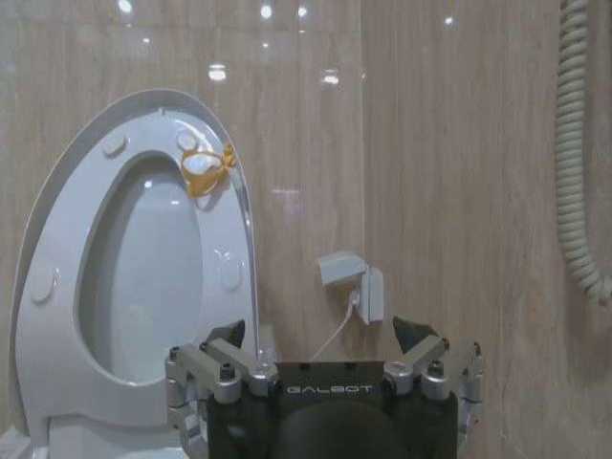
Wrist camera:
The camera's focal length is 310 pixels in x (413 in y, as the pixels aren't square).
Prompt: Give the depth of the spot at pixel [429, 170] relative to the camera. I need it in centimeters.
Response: 50.5

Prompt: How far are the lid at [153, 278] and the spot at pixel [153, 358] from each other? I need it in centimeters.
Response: 10.6

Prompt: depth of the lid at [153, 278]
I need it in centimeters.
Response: 56.4

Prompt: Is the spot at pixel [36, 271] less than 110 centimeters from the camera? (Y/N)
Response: Y

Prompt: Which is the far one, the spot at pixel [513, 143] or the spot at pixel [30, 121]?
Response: spot at pixel [30, 121]

